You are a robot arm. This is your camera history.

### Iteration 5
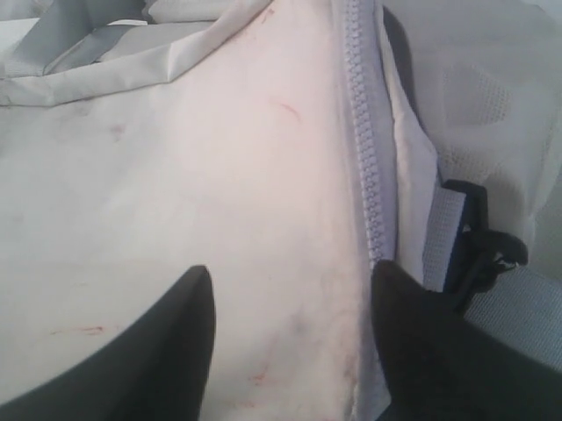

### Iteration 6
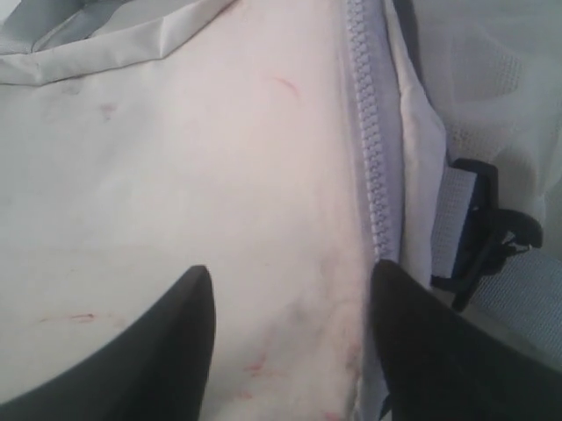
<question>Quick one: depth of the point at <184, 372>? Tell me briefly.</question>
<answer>Somewhere near 3.7 inches.</answer>
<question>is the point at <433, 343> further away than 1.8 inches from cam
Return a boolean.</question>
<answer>True</answer>
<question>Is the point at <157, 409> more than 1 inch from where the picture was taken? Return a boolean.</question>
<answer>True</answer>
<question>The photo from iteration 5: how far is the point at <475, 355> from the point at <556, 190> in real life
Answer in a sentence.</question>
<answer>It's about 8.7 inches.</answer>
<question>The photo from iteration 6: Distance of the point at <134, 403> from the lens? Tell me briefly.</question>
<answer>About 2.5 inches.</answer>
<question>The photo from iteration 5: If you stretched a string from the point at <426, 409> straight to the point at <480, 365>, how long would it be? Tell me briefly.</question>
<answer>Close to 0.7 inches.</answer>
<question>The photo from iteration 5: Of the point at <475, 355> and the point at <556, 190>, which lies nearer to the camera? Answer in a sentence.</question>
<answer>The point at <475, 355> is closer.</answer>
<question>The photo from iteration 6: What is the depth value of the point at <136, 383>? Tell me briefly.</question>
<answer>Somewhere near 2.7 inches.</answer>
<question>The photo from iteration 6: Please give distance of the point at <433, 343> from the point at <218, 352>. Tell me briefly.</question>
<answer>Just about 4.8 inches.</answer>
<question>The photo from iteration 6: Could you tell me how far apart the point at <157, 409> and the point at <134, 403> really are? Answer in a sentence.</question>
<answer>It comes to 0.5 inches.</answer>
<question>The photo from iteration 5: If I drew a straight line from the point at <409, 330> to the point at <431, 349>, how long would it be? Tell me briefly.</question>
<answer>approx 0.5 inches</answer>
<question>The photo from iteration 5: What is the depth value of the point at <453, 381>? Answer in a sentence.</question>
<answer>That's 2.6 inches.</answer>
